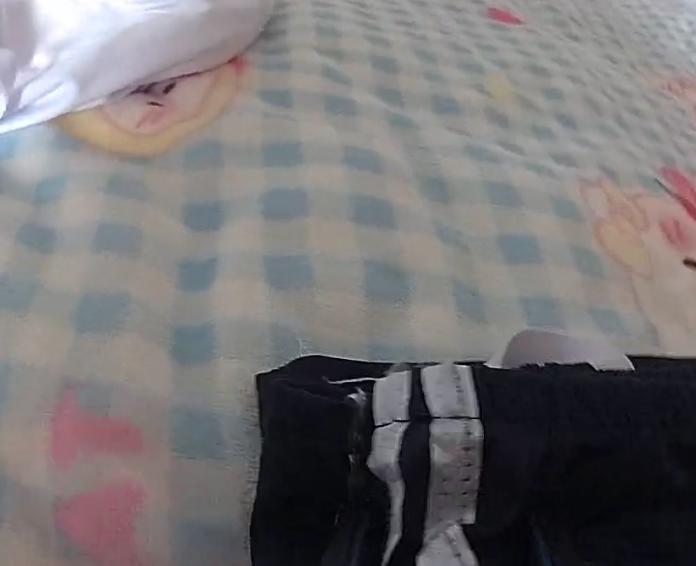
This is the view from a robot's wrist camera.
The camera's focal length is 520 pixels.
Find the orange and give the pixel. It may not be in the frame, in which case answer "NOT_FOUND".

NOT_FOUND

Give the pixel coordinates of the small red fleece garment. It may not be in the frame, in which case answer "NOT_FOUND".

NOT_FOUND

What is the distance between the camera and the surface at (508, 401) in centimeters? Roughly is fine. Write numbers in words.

ten centimetres

